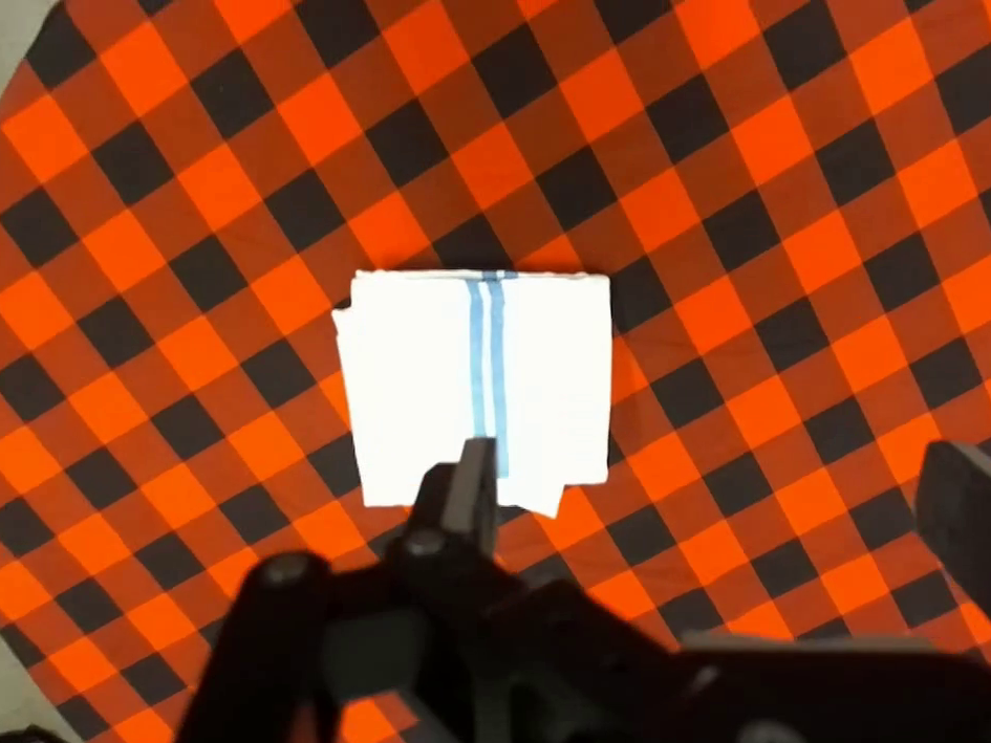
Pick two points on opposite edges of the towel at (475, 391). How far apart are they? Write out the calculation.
True span: about 18.1 cm
Edge pixels: (346, 388), (610, 396)
Span in the image = sqrt((610 - 346)^2 + (396 - 388)^2) = 264 px
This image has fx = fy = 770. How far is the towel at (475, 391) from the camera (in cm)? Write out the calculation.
Depth = focal length * true span / span in the image = 770 * 18.1 / 264 = 52.8 cm
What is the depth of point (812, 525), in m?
0.574
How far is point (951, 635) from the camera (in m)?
0.606
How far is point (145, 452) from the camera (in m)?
0.561
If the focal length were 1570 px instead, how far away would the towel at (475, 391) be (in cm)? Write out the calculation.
Depth = focal length * true span / span in the image = 1570 * 18.1 / 264 = 107.6 cm
